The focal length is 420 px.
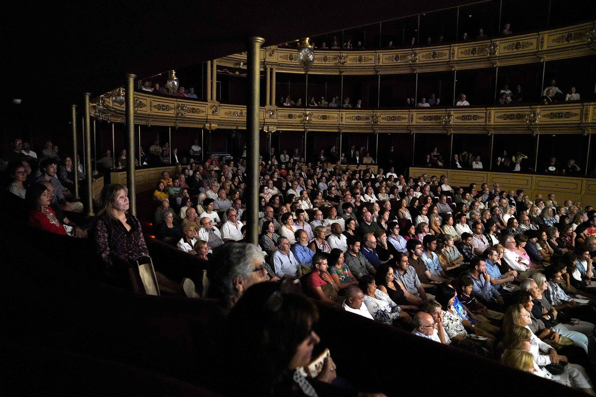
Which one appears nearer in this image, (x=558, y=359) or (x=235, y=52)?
(x=235, y=52)

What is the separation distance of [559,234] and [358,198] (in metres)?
4.23

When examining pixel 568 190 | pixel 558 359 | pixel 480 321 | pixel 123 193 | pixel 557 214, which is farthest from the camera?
pixel 568 190

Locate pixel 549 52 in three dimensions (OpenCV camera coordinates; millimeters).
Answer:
(8258, -4811, 13750)

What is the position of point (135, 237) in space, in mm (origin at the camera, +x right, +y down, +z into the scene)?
(-1009, 241, 2590)

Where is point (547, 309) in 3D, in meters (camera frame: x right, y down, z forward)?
(3.13, 1.39, 5.25)

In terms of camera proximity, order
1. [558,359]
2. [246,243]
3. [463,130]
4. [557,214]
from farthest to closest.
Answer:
[463,130], [557,214], [558,359], [246,243]

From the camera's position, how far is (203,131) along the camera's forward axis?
17.5 meters

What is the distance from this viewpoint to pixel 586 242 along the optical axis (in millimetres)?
7484

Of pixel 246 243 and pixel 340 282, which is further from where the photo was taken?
pixel 340 282

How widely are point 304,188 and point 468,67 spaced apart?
8.99 metres

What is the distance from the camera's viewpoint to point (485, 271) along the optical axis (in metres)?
5.63

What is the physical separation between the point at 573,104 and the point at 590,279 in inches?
358

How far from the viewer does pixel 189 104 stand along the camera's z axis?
1528 cm

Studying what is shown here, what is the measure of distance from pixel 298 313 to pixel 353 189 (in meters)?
8.68

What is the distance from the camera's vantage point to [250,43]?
2350 mm

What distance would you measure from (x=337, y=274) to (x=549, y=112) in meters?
12.2

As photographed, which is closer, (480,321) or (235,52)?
(235,52)

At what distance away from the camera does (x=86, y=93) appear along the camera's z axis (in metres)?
5.24

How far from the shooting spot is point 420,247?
6.05 metres

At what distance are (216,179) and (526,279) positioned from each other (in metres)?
8.10

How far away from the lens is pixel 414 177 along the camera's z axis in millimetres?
16672

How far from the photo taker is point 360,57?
1773 cm
